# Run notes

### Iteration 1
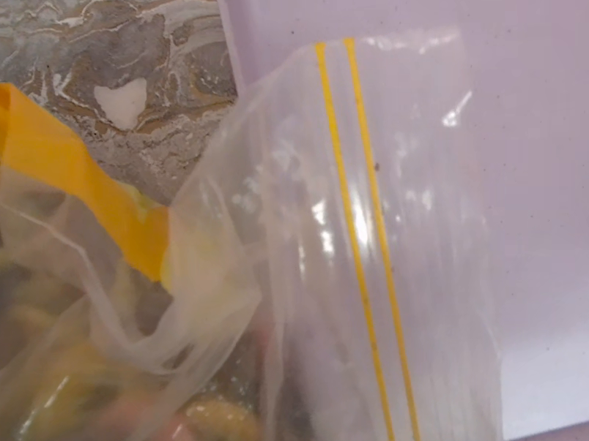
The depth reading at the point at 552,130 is 0.15 meters.
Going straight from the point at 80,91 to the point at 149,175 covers 0.04 meters.
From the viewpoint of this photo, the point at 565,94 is 0.15 meters away.

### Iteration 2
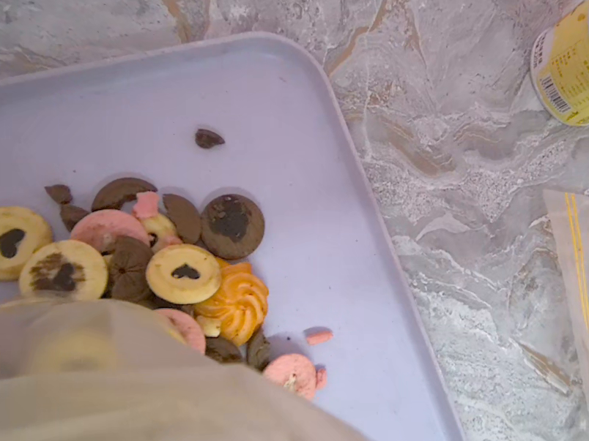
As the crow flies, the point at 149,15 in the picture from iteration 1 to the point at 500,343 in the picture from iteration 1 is 0.17 meters.
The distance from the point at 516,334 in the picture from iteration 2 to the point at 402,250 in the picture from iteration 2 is 0.09 meters.

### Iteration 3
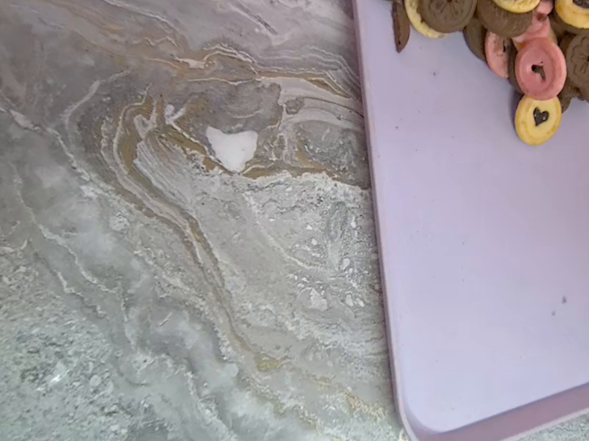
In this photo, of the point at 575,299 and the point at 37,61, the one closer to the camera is the point at 37,61.
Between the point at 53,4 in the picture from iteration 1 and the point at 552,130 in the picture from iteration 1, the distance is 0.20 meters.
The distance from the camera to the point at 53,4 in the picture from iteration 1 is 0.22 meters.
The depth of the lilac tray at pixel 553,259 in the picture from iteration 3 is 0.26 meters.
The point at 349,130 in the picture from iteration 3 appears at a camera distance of 0.25 meters.
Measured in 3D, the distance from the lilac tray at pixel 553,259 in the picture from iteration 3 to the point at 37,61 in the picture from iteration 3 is 0.26 meters.
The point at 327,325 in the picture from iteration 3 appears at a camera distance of 0.24 meters.
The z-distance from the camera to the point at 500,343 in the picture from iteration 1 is 0.16 meters.
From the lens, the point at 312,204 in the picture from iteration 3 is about 0.24 meters away.
